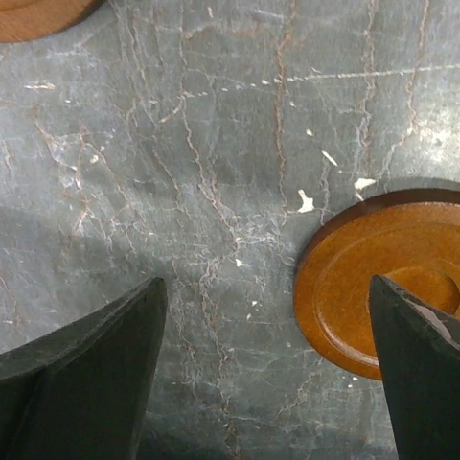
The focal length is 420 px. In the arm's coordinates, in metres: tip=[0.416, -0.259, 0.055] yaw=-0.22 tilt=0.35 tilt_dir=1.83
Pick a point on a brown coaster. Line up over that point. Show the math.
Brown coaster: pixel (435, 239)
Where the gripper would land: (281, 224)
Offset right in the image ~ 0.064 m
Offset up in the image ~ 0.002 m
Image right, in the arm's axes = (cos(yaw), sin(yaw)) = (cos(-0.22), sin(-0.22)) = (0.976, -0.218)
Image up, in the arm's axes = (-sin(yaw), cos(yaw)) = (0.218, 0.976)
Move = offset right * image right + offset up * image up = 0.064 * (0.976, -0.218) + 0.002 * (0.218, 0.976) = (0.063, -0.012) m
Goal = tip + move = (0.416, -0.259) + (0.063, -0.012) = (0.479, -0.271) m
Distance to move = sqrt(0.063**2 + (-0.012)**2) = 0.064 m
Lined up before moving (within 0.02 m)? 0.064 >= 0.02, so no
